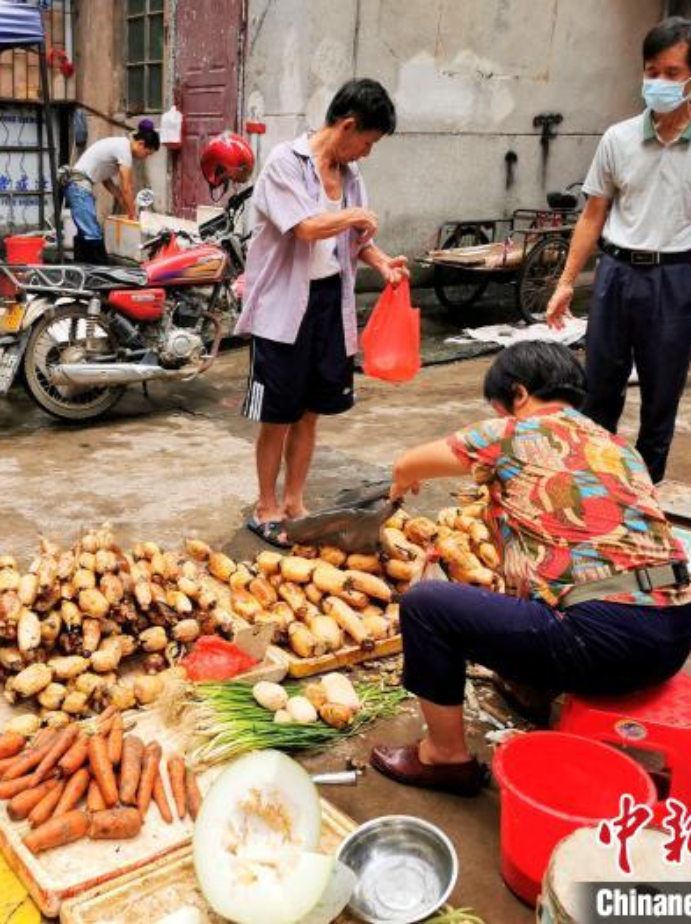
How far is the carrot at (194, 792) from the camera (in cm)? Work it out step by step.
Opposite edges: (190, 770), (193, 821)
Actual size ≈ 15.9 cm
Apparent size = √((193 - 190)² + (821 - 770)²) = 51 px
Focal length ≈ 970 px
Distance = focal length · actual size / apparent size = 970 · 15.9 / 51 = 302.4 cm
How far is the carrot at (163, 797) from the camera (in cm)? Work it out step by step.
Opposite edges: (157, 767), (171, 823)
Actual size ≈ 17.6 cm
Apparent size = √((171 - 157)² + (823 - 767)²) = 58 px
Distance = focal length · actual size / apparent size = 970 · 17.6 / 58 = 294.3 cm
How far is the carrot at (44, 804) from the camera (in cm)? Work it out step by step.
Opposite edges: (64, 780), (30, 827)
Actual size ≈ 16.9 cm
Apparent size = √((64 - 30)² + (827 - 780)²) = 58 px
Distance = focal length · actual size / apparent size = 970 · 16.9 / 58 = 282.6 cm
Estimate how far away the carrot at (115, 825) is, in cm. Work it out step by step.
Opposite edges: (90, 823), (142, 822)
Actual size ≈ 15.2 cm
Apparent size = √((142 - 90)² + (823 - 822)²) = 52 px
Distance = focal length · actual size / apparent size = 970 · 15.2 / 52 = 283.5 cm
